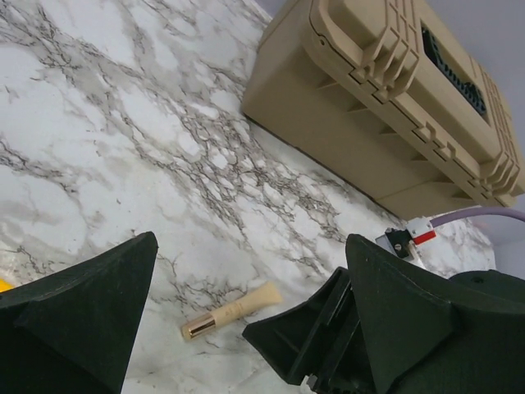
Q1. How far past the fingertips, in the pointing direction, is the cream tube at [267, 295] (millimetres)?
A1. 77

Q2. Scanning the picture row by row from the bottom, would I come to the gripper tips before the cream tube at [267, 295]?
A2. no

